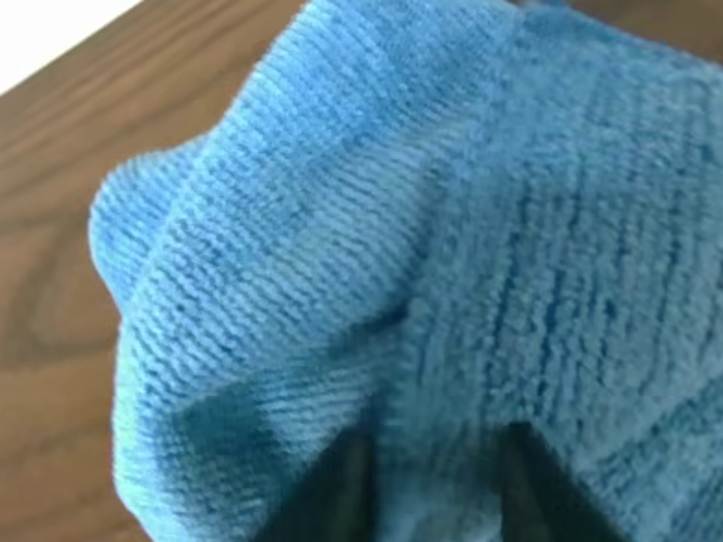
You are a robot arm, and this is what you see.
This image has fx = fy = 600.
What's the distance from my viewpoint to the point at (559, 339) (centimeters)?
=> Roughly 8.8cm from the viewpoint.
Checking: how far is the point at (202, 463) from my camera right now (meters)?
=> Roughly 0.105m from the viewpoint.
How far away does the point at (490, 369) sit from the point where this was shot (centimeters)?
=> Approximately 9.0cm.
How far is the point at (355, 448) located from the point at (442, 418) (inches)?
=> Around 0.6in, point to point.
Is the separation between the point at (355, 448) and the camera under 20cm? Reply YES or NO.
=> YES
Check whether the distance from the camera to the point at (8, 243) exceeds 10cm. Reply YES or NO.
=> YES
